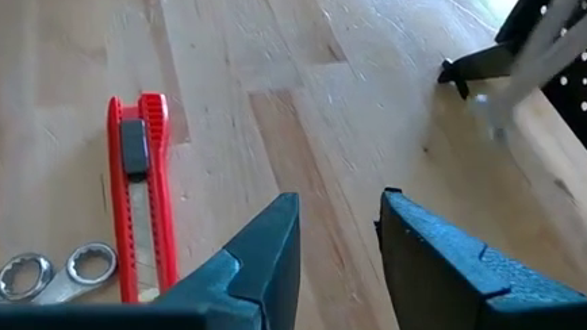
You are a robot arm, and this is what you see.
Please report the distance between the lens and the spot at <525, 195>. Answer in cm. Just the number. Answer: 29.9
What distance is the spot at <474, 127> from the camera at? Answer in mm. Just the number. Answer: 326
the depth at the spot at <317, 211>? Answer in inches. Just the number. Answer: 10.4
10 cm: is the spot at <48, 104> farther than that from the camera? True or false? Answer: true
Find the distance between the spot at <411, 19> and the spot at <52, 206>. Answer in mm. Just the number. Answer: 319
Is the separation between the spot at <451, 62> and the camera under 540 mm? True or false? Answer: true
